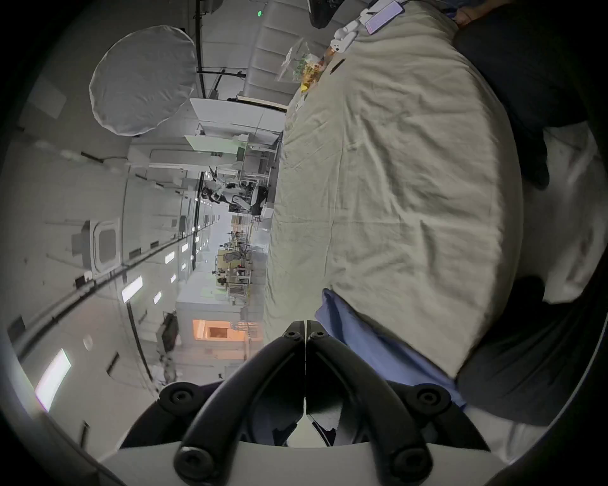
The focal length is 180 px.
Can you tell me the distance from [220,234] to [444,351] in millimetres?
7652

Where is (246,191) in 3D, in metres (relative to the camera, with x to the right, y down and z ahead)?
(-1.334, -1.200, 3.925)

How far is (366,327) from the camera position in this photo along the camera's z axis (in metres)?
0.29

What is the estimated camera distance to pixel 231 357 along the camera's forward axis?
6021mm

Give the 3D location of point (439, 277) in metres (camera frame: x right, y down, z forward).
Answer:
(0.166, 0.042, 0.179)

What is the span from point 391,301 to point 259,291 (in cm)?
477.5

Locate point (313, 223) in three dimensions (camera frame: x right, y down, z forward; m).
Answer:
(0.026, -0.055, 0.500)

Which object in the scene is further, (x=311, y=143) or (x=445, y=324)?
(x=311, y=143)

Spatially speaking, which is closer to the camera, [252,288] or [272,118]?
[272,118]

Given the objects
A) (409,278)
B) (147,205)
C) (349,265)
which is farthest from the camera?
(147,205)

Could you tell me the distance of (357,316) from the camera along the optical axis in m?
0.32

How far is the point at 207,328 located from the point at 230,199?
543.3cm

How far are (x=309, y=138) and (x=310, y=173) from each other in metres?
0.14

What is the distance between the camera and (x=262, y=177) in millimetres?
3748

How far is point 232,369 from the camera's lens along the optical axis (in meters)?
5.84

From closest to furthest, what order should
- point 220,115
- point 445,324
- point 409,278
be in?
point 445,324, point 409,278, point 220,115

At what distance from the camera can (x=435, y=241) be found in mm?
186

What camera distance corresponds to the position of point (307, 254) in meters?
0.54

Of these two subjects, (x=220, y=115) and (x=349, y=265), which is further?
(x=220, y=115)

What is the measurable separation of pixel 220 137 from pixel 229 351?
24.321 feet

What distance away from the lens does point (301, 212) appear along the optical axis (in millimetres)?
583

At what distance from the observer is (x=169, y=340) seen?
15.752 feet

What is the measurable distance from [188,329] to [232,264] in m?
3.45
